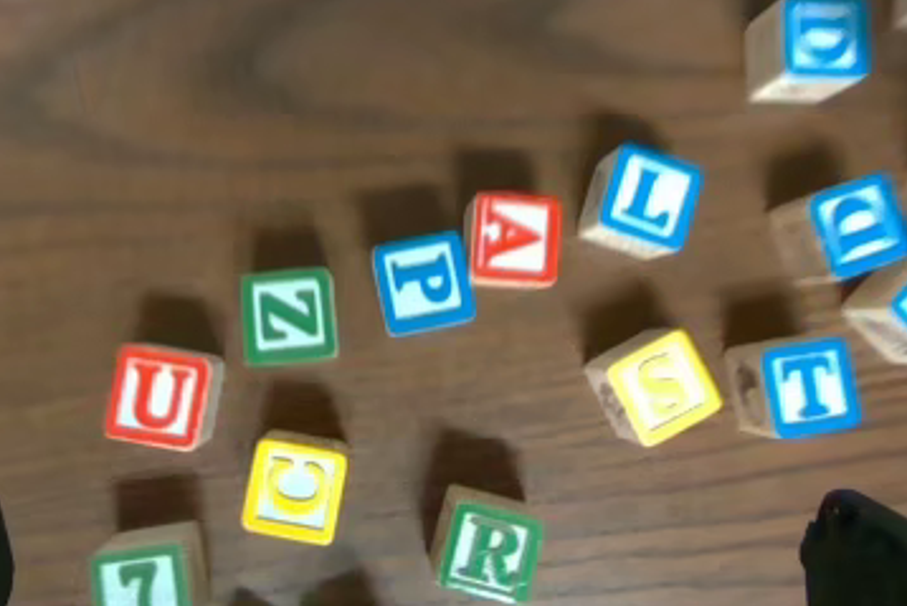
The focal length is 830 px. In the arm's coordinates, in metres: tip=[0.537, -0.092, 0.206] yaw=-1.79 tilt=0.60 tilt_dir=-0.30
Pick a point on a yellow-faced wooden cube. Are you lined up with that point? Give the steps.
Yellow-faced wooden cube: at (302, 462)
Going straight down, the gripper lands at: (364, 419)
Offset right in the image ≈ -0.021 m
Offset up in the image ≈ -0.013 m
Image right, in the arm's axes = (cos(yaw), sin(yaw)) = (cos(-1.79), sin(-1.79)) = (-0.217, -0.976)
Image up, in the arm's axes = (-sin(yaw), cos(yaw)) = (0.976, -0.217)
Move = offset right · image right + offset up · image up = -0.021 · (-0.217, -0.976) + (-0.013) · (0.976, -0.217) = (-0.008, 0.023) m
Target = tip + move = (0.537, -0.092) + (-0.008, 0.023) = (0.529, -0.069) m
Distance to move = √((-0.008)² + 0.023²) = 0.024 m
Lined up (within 0.02 m)? 0.024 ≥ 0.02, so no
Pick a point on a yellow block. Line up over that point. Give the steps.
Yellow block: at (662, 384)
Going straight down, the gripper lands at: (364, 419)
Offset right in the image ≈ 0.099 m
Offset up in the image ≈ 0.014 m
Image right, in the arm's axes = (cos(yaw), sin(yaw)) = (cos(-1.79), sin(-1.79)) = (-0.217, -0.976)
Image up, in the arm's axes = (-sin(yaw), cos(yaw)) = (0.976, -0.217)
Move = offset right · image right + offset up · image up = 0.099 · (-0.217, -0.976) + 0.014 · (0.976, -0.217) = (-0.008, -0.100) m
Target = tip + move = (0.537, -0.092) + (-0.008, -0.100) = (0.529, -0.192) m
Distance to move = √((-0.008)² + (-0.100)²) = 0.100 m
Lined up already (within 0.02 m)? 0.100 ≥ 0.02, so no
